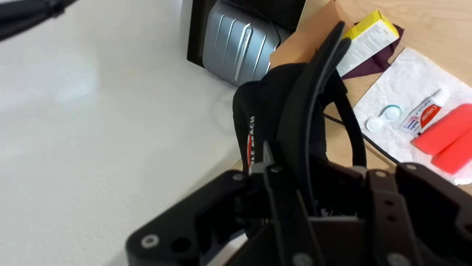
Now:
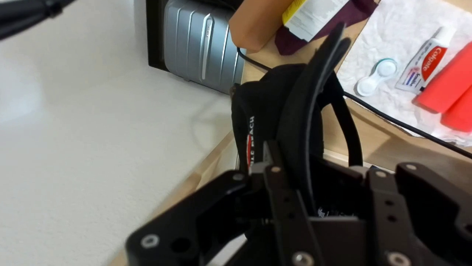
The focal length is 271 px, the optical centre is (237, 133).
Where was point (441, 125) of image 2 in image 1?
[431, 164]
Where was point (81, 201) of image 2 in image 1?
[127, 178]
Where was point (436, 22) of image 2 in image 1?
[436, 85]
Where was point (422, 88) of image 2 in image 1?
[419, 133]
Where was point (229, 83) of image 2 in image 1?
hidden
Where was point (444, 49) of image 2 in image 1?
[439, 107]
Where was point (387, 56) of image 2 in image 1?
[394, 103]
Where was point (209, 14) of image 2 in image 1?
[249, 24]
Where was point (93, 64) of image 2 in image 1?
[141, 56]
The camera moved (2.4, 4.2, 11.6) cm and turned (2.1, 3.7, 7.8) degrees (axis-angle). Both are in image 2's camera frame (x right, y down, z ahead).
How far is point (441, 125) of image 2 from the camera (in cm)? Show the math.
Match in image 1: (431, 164)
Lens distortion: small
Without the rotation = (431, 164) rotated by (-2.1, -3.7, -7.8) degrees = (409, 148)
Parallax in x = 409 − 441 = -32 px
Pixels from centre = 409 − 237 = 172 px
Depth = (focal length × move right − pixels from centre × move ahead) / parallax = (271 × 2.4 − 172 × 11.6) / (-32) = (650.4 − 1995.2) / (-32) = -1344.8 / (-32) = 42.0 cm
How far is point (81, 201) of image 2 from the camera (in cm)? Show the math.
Match in image 1: (127, 178)
Lens distortion: small
Without the rotation = (127, 178) rotated by (-2.1, -3.7, -7.8) degrees = (113, 206)
Parallax in x = 113 − 81 = 32 px
Pixels from centre = 113 − 237 = -124 px
Depth = (focal length × move right − pixels from centre × move ahead) / parallax = (271 × 2.4 − (-124) × 11.6) / 32 = (650.4 − (-1438.4)) / 32 = 2088.8 / 32 = 65.3 cm
